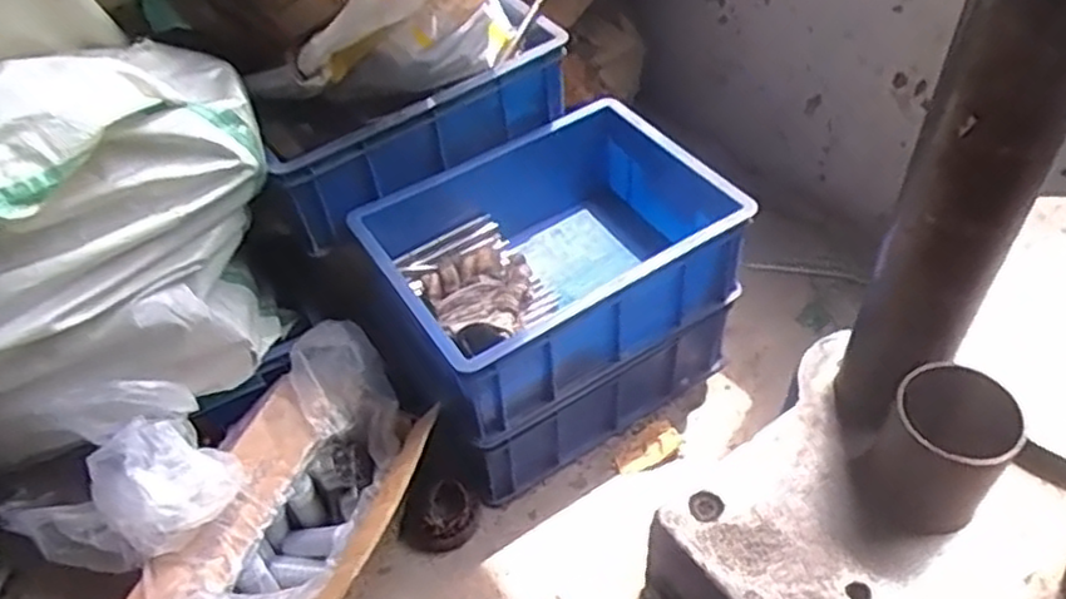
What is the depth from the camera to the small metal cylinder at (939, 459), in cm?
51.8
